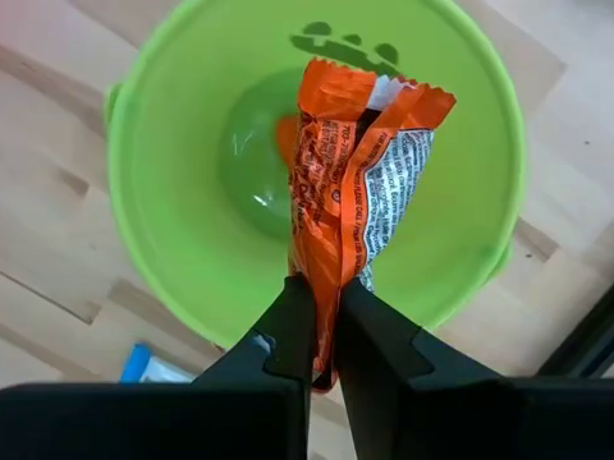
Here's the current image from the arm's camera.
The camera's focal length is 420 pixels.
- the spot at pixel column 371, row 96 observed depth: 9.3 cm
- sensor-to-spot at pixel column 0, row 354 distance: 28.2 cm
- camera-nearest of the spot at pixel column 348, row 45 and the spot at pixel column 461, row 55: The spot at pixel column 461, row 55
- the spot at pixel column 45, row 286 z distance from camera: 27.2 cm
- the spot at pixel column 461, row 55 ↔ the spot at pixel column 371, row 96 distance: 7.7 cm
- the spot at pixel column 212, row 308 distance from the spot at pixel column 0, row 354: 21.7 cm
